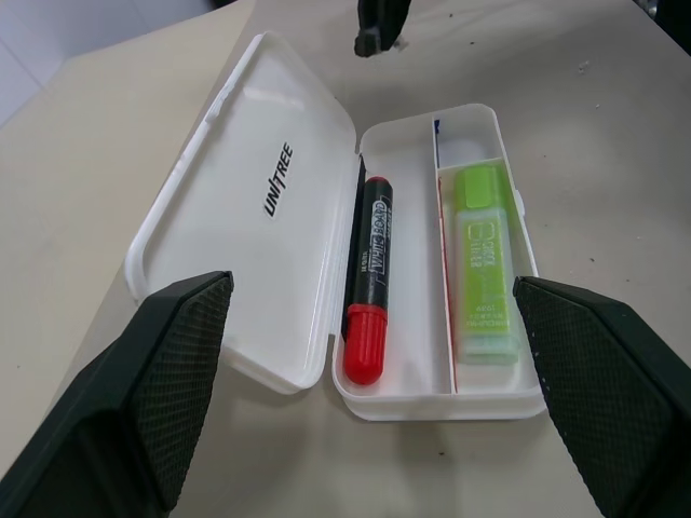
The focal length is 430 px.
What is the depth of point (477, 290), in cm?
17.0
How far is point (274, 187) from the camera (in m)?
0.191
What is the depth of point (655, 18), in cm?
28.0
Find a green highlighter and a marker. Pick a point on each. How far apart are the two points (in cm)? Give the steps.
Green highlighter: pixel (488, 329), depth ~ 16.0 cm
Marker: pixel (363, 356), depth ~ 16.7 cm
Offset in the image plane ~ 4.8 cm
Depth offset = 16.7 - 16.0 = 0.7 cm
Straight-line distance = sqrt(offset in the image plane**2 + depth offset**2) = sqrt(4.8**2 + 0.7**2) = 4.9 cm
